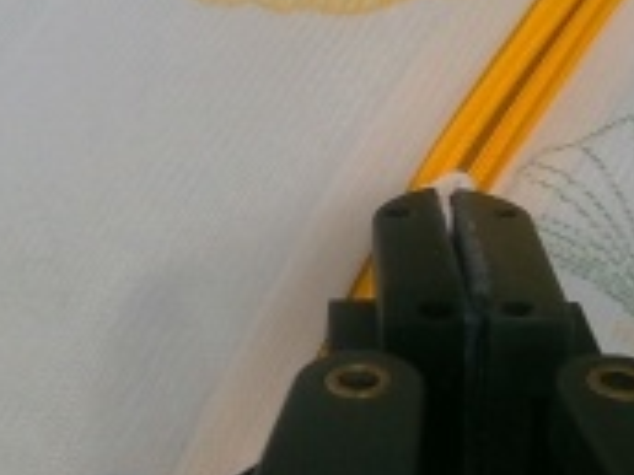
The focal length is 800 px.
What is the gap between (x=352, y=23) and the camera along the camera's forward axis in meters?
0.126

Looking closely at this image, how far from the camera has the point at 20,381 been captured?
0.109 meters

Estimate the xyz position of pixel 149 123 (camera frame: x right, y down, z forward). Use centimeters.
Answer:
(-2.4, -1.7, 12.1)

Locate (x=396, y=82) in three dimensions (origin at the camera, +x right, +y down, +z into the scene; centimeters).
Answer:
(1.2, -2.3, 12.2)

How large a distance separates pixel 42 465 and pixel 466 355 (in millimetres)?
62

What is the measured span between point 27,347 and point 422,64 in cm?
7.0

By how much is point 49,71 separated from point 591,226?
0.274ft

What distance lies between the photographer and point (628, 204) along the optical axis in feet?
0.377

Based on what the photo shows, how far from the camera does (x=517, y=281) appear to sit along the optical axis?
0.076 metres

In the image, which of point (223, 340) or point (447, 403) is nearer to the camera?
point (447, 403)

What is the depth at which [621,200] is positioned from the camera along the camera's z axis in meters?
0.115

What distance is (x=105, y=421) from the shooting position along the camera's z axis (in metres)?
0.107

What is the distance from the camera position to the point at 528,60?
0.402ft

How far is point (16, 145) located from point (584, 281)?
0.084m

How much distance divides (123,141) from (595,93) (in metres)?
0.071

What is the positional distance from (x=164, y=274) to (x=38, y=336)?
18 millimetres

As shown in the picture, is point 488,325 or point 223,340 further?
point 223,340

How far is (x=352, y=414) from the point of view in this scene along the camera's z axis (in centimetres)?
6.2

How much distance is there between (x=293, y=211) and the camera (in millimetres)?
116

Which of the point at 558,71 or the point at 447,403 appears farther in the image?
the point at 558,71

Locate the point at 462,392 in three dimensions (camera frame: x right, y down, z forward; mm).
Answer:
(14, 14, 73)
